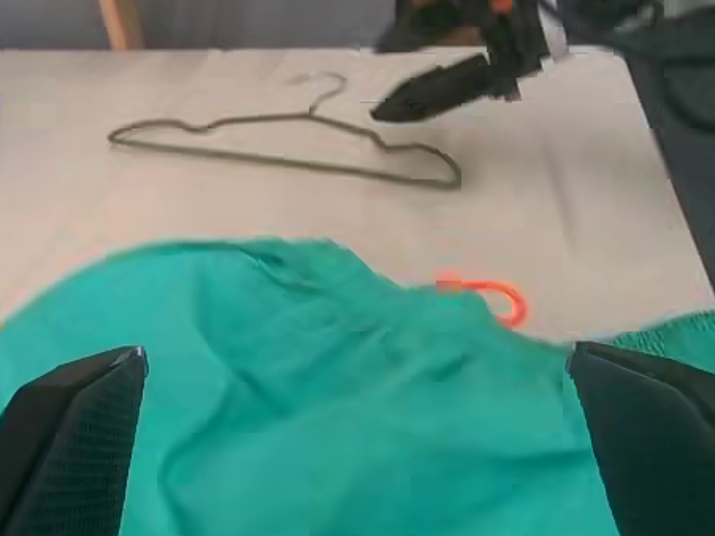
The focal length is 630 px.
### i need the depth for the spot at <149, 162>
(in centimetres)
47.2 centimetres

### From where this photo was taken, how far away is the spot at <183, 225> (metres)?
0.397 metres

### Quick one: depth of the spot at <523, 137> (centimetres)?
46.8 centimetres

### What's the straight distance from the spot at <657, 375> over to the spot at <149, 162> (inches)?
17.5 inches

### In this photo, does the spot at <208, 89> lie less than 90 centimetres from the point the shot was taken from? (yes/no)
Yes

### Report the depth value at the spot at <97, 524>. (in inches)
3.0 inches

